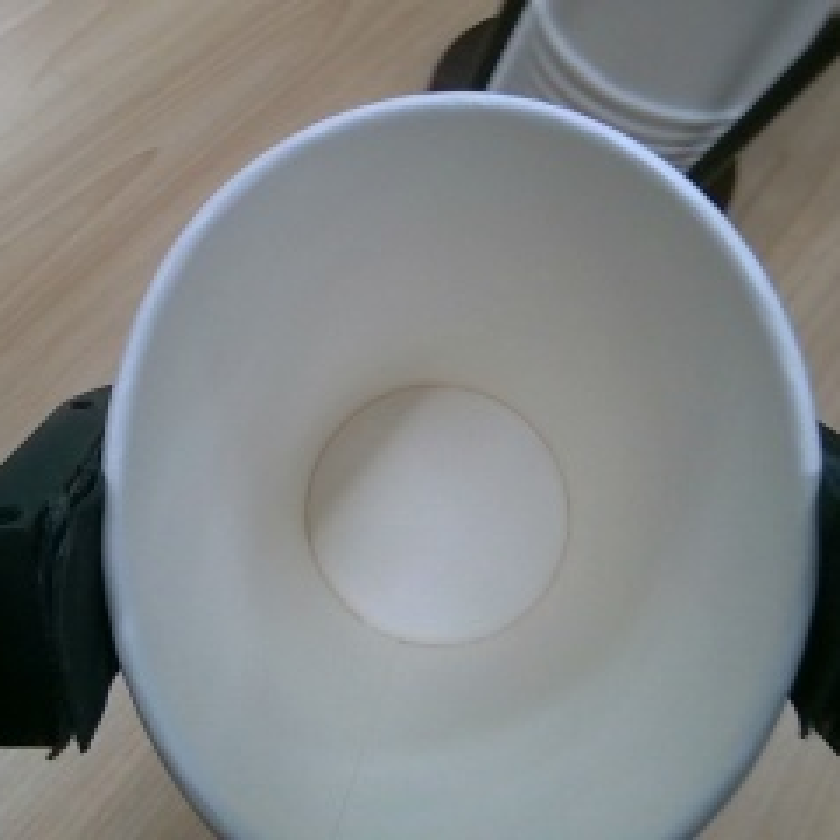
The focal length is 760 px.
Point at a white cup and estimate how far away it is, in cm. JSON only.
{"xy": [460, 463], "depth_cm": 13.1}
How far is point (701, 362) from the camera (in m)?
0.088
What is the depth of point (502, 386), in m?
0.125
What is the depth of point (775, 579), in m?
0.078
